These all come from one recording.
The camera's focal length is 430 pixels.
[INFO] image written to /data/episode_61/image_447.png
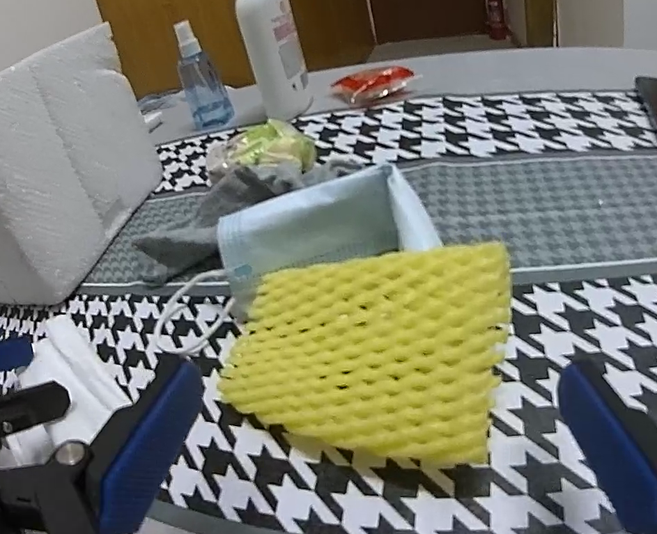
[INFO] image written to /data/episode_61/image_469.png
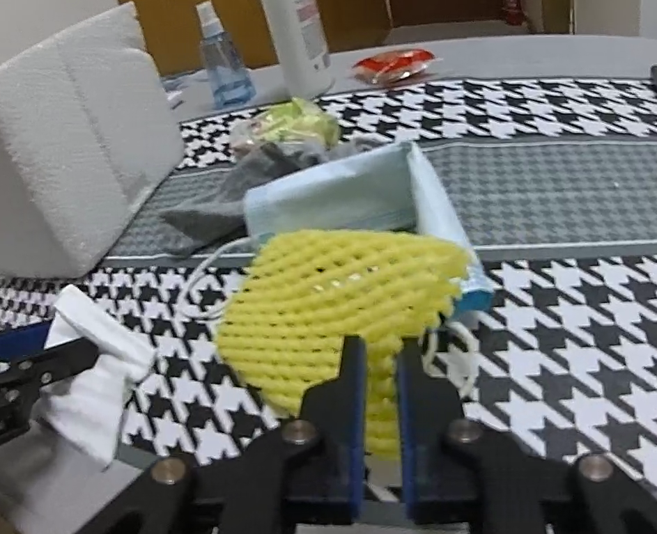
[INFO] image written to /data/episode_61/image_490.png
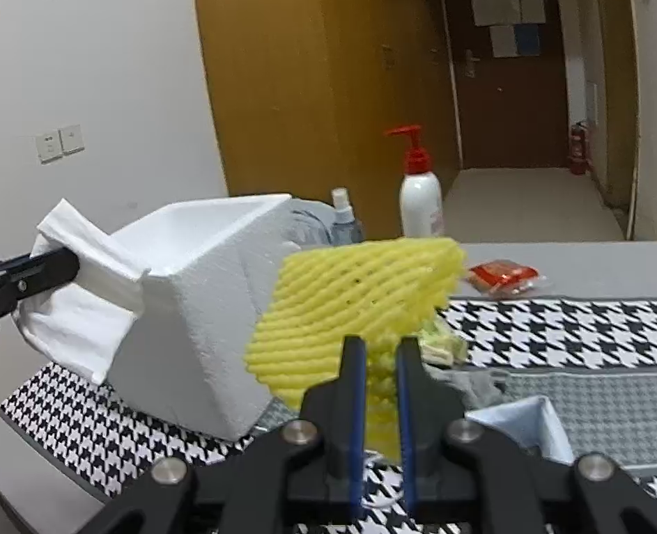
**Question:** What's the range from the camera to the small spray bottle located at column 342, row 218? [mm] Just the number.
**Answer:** 529

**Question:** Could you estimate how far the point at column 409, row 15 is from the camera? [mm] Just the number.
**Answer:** 2330

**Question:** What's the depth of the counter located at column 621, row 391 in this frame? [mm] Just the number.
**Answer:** 285

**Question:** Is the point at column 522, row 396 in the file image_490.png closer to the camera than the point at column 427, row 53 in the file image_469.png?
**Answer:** yes

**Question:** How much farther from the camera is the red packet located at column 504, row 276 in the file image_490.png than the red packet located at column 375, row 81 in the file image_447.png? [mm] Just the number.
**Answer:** 82

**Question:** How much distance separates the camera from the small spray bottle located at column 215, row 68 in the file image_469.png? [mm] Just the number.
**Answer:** 436

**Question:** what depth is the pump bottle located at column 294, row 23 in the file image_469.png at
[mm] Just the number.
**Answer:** 356

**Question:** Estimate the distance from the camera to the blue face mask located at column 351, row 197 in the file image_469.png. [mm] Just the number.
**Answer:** 205

